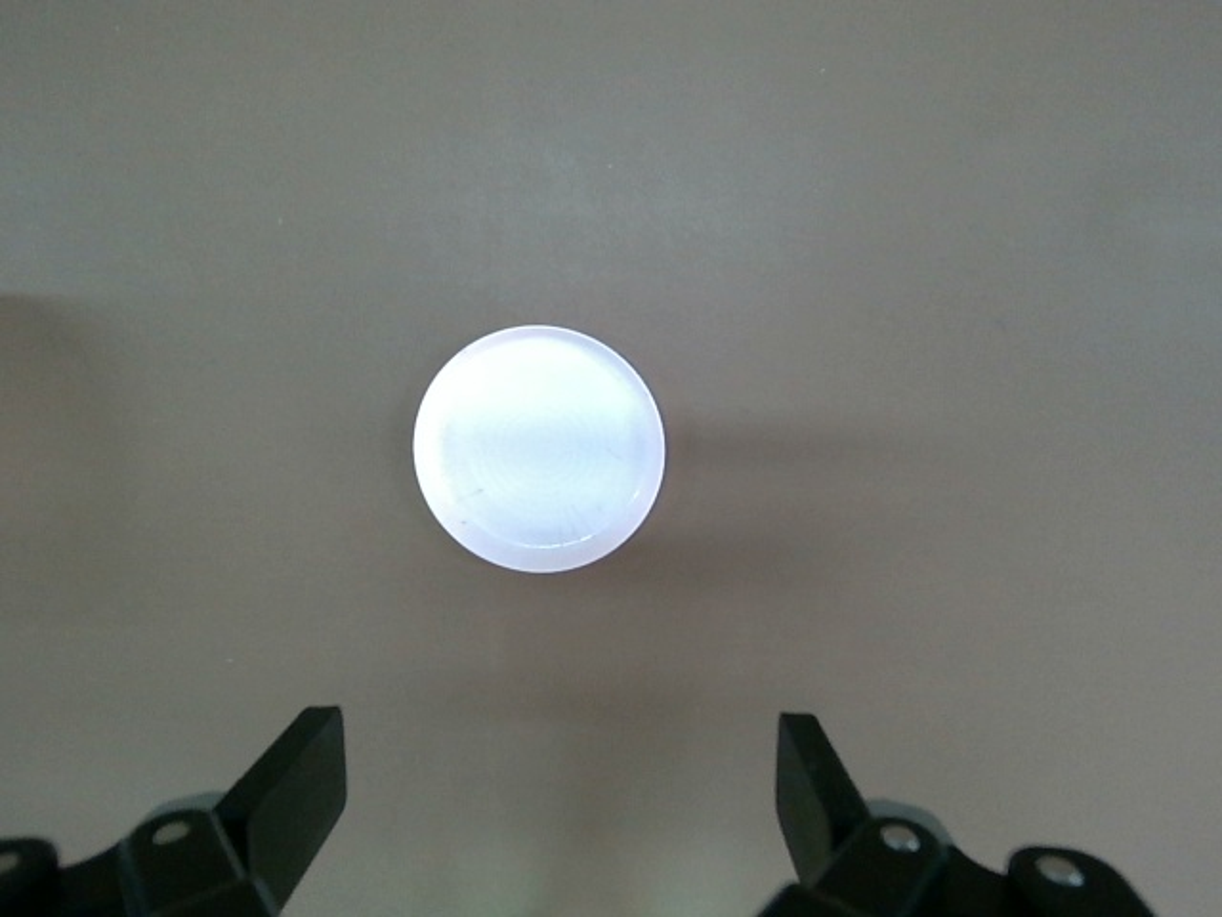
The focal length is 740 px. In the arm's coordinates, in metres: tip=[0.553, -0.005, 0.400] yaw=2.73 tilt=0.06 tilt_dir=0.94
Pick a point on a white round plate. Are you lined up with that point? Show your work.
White round plate: pixel (541, 444)
Where the gripper would land: (603, 447)
Offset right in the image: about -0.047 m
Offset up in the image: about 0.002 m
Image right, in the arm's axes = (cos(yaw), sin(yaw)) = (cos(2.73), sin(2.73)) = (-0.916, 0.400)
Image up, in the arm's axes = (-sin(yaw), cos(yaw)) = (-0.400, -0.916)
Move = offset right * image right + offset up * image up = -0.047 * (-0.916, 0.400) + 0.002 * (-0.400, -0.916) = (0.042, -0.021) m
New position = tip + move = (0.553, -0.005) + (0.042, -0.021) = (0.595, -0.026) m
Length of the move = sqrt(0.042^2 + (-0.021)^2) = 0.047 m
Lined up (within 0.02 m)? 0.047 >= 0.02, so no
